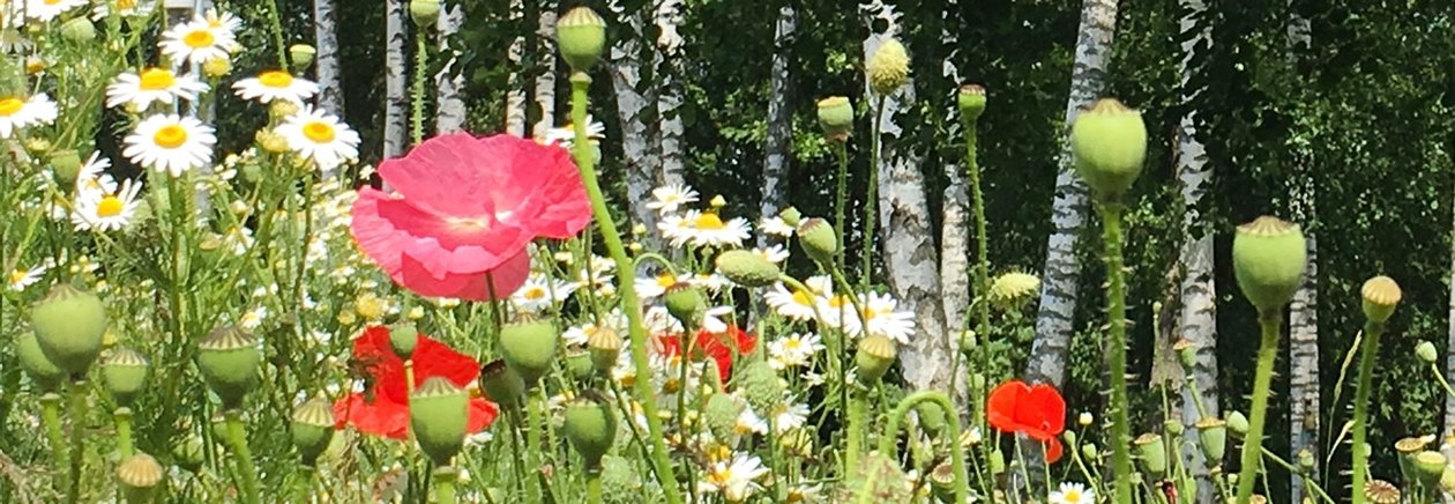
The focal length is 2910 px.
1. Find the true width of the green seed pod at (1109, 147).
0.032 m
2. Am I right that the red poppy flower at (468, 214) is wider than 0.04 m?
yes
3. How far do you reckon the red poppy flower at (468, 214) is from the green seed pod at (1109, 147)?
0.308 m
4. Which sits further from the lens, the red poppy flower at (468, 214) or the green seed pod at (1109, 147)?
the red poppy flower
